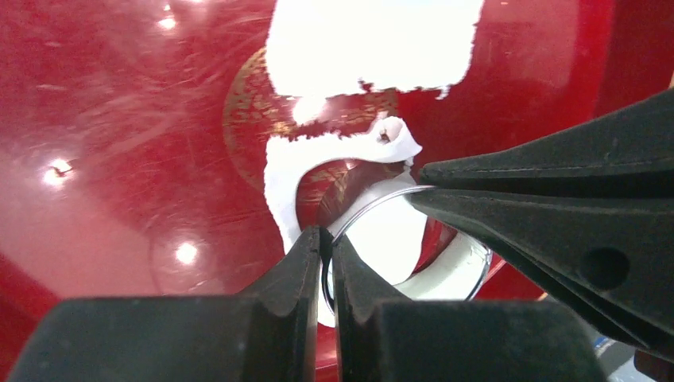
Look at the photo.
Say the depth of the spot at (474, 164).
It's roughly 10.7 cm from the lens.
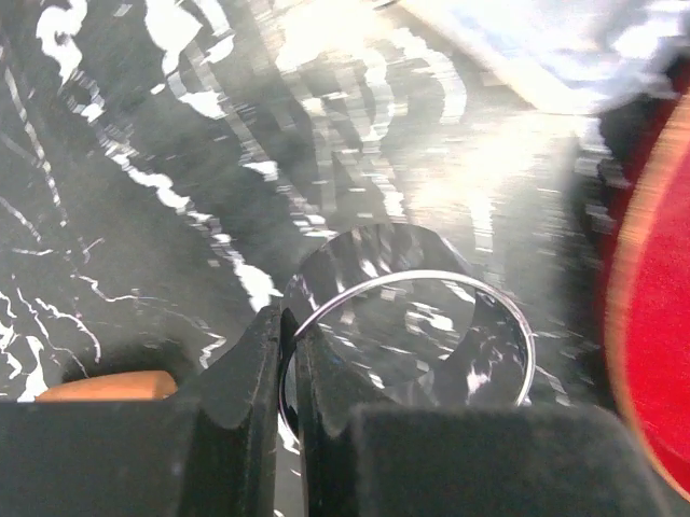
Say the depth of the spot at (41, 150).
It's roughly 17.7 cm from the lens.
